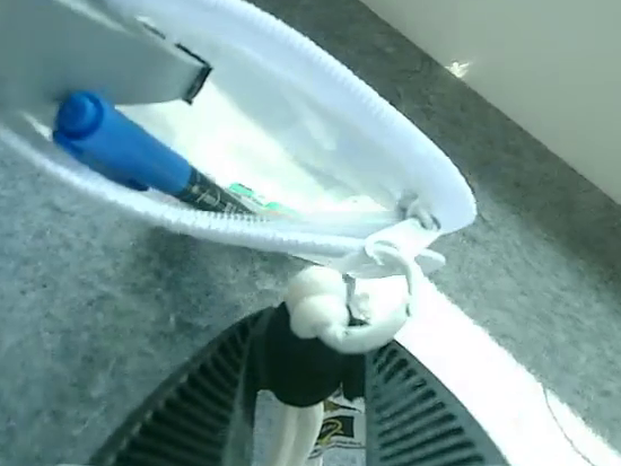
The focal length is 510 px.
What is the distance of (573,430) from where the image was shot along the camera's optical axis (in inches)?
11.23

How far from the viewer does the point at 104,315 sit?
0.847 ft

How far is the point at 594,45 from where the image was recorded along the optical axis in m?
0.375

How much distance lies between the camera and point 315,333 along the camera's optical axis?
0.370ft

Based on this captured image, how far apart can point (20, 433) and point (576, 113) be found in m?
0.428

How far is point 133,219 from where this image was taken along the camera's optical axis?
0.959ft

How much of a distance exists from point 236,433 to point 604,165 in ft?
1.368

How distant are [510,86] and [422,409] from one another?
1.332ft

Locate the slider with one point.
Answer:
[410,223]

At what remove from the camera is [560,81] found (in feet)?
1.327

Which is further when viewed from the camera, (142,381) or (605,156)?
(605,156)

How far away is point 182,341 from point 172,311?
0.68 inches

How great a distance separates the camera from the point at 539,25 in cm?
39.6

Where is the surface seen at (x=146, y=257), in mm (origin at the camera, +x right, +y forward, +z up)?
(-89, 281, -13)

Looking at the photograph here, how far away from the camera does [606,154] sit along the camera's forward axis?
0.405 m

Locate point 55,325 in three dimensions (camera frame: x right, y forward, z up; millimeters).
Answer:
(-121, 250, -44)

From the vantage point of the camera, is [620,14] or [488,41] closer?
[620,14]

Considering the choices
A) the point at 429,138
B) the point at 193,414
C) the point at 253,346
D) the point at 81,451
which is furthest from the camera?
the point at 429,138
